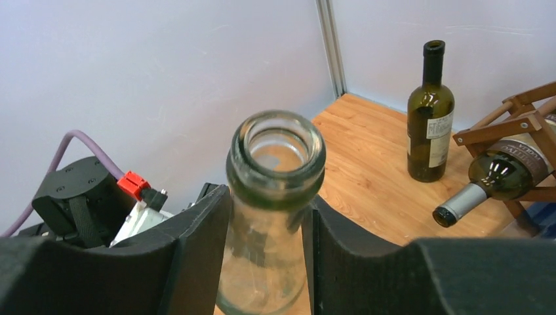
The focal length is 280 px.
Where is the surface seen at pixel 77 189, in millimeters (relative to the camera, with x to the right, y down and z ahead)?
(-174, 29, 245)

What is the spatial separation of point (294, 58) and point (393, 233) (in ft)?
1.701

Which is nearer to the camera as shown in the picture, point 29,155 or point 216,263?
point 216,263

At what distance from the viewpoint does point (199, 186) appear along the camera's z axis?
0.788 m

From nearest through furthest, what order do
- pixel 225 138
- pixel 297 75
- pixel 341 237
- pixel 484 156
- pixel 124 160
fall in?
pixel 341 237
pixel 484 156
pixel 124 160
pixel 225 138
pixel 297 75

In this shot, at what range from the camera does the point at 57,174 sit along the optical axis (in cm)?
26.5

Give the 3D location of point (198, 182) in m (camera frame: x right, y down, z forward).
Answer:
(-0.212, 0.073, 0.778)

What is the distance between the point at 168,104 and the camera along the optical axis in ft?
2.100

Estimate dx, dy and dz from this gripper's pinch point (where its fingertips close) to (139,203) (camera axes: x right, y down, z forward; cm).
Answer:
(-9.5, 1.6, 5.9)

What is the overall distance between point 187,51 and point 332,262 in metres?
0.640

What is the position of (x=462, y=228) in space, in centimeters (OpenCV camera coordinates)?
(34.0, 13.1, 50.6)

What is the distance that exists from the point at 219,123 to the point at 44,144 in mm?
367

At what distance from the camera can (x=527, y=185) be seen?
36.6 cm

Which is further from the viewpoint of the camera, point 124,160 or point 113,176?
point 124,160

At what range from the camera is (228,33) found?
650 mm

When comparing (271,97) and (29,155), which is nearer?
(29,155)

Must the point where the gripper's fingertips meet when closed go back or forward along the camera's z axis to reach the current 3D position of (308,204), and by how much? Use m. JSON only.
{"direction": "back", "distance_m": 0.037}

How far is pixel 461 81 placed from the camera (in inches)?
23.57

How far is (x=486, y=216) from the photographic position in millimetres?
507

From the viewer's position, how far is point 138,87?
0.589 meters

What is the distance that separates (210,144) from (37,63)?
0.383m

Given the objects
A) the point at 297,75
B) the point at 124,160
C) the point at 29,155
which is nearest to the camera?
the point at 29,155

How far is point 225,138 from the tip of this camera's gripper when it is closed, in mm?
637

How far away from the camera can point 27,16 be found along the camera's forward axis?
0.448 meters

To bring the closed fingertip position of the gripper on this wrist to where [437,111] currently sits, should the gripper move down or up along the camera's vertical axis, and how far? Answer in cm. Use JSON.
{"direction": "up", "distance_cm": 9.4}

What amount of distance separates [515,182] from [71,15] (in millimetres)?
729

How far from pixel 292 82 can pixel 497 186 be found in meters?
0.571
